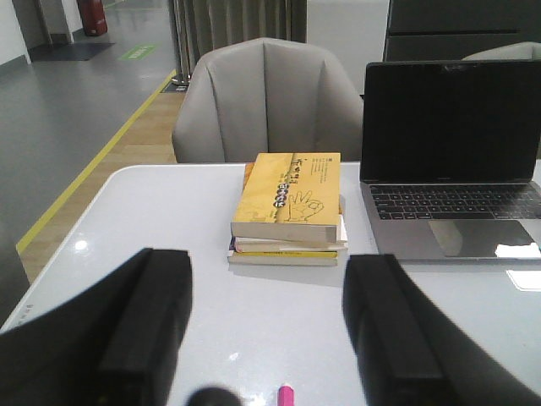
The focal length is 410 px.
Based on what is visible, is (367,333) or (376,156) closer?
(367,333)

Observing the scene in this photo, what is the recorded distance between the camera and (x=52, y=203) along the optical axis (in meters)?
2.18

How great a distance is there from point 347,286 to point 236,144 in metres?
0.99

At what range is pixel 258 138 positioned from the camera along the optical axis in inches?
43.38

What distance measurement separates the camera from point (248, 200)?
1.993 ft

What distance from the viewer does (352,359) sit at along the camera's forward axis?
450 mm

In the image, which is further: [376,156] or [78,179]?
[78,179]

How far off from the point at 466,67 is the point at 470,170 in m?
0.18

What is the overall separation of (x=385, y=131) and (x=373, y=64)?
0.12 m

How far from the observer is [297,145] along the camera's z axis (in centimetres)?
110.3

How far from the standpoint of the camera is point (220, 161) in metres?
1.07

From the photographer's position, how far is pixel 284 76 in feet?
3.47

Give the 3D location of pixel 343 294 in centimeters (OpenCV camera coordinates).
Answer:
(1.9, 3.0, 11.2)

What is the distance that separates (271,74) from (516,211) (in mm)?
649

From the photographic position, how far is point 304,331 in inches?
19.03

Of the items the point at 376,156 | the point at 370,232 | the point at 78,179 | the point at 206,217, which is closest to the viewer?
the point at 370,232

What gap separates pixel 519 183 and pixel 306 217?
0.42 metres

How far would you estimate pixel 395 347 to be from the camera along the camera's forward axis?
7.7cm

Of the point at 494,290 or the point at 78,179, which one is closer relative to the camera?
the point at 494,290

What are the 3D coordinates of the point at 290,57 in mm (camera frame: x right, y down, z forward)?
(48, -322, 1052)

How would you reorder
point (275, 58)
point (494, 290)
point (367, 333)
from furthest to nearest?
1. point (275, 58)
2. point (494, 290)
3. point (367, 333)

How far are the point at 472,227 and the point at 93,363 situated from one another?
647 mm

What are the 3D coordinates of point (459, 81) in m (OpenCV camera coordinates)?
(0.306, -0.167, 0.680)
